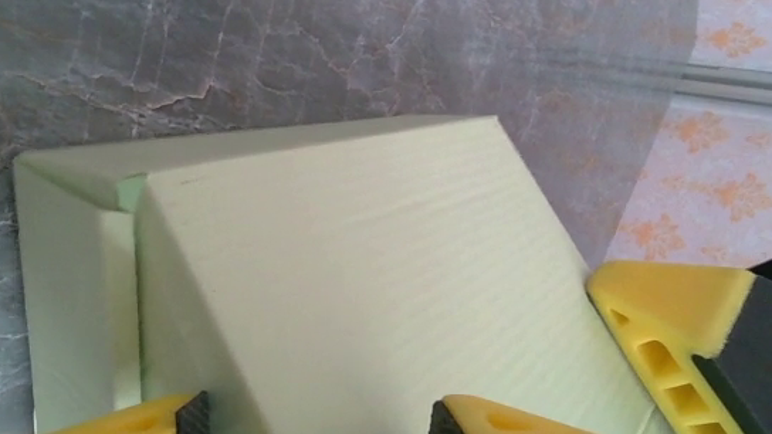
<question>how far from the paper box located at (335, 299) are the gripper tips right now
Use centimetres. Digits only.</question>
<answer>2.3</answer>
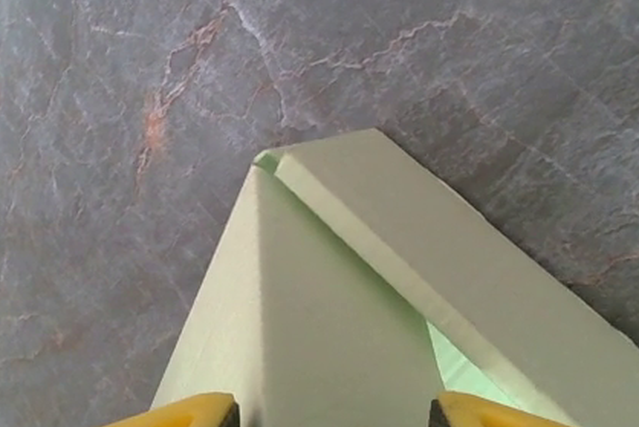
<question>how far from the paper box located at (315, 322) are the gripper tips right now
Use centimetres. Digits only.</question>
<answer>1.8</answer>
